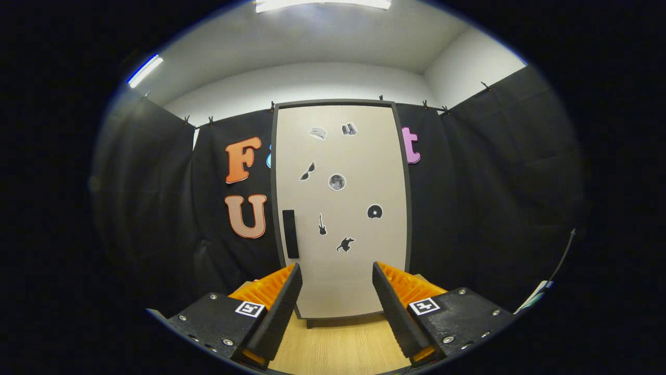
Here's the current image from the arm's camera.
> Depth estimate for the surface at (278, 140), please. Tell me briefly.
Depth: 36.5 cm.
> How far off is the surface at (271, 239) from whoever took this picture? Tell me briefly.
The surface at (271, 239) sits about 93.4 cm away.
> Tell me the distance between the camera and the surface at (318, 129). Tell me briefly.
37.0 cm or so.
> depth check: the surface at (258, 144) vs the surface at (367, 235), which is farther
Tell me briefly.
The surface at (258, 144) lies farther out.
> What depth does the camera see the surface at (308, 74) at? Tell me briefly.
Looks like 120.2 cm.
